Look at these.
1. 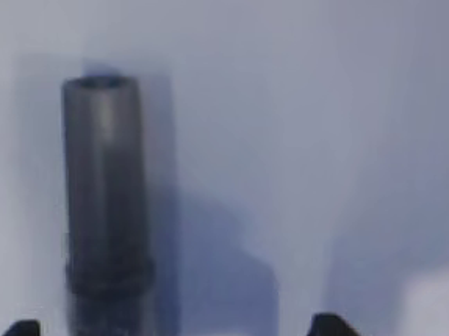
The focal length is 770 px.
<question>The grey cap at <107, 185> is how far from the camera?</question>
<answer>~11.1 centimeters.</answer>
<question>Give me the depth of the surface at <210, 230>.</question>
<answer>~12.4 centimeters.</answer>
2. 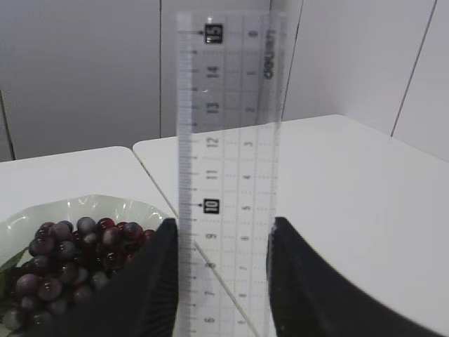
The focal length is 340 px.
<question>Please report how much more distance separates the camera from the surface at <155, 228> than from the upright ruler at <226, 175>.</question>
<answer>~30.1 centimeters.</answer>
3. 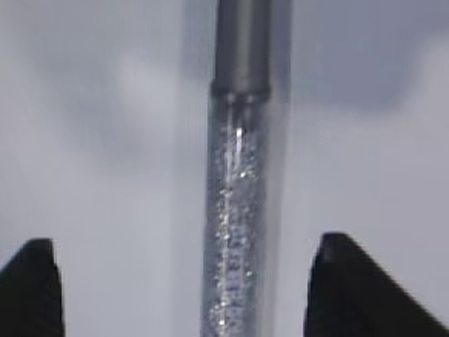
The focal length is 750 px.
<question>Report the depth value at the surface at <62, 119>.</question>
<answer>~19.0 centimeters.</answer>
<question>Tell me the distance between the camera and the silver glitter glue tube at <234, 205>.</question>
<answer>~17.5 centimeters.</answer>
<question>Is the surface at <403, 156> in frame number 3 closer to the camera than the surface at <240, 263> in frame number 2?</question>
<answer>No.</answer>
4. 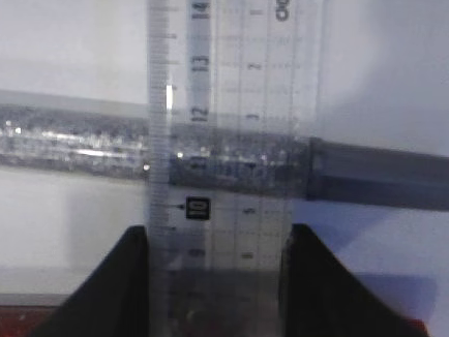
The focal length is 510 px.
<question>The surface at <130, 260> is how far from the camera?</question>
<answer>~9.9 centimeters.</answer>
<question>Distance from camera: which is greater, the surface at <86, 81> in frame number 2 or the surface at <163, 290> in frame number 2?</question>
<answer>The surface at <86, 81> in frame number 2.</answer>
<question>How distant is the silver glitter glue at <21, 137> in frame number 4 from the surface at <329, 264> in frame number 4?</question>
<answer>~6.9 centimeters.</answer>
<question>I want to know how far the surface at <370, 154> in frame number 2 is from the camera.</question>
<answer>~75.8 centimeters.</answer>
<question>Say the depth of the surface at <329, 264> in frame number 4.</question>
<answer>~9.7 centimeters.</answer>
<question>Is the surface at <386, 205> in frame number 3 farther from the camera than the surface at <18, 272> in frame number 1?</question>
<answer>Yes.</answer>
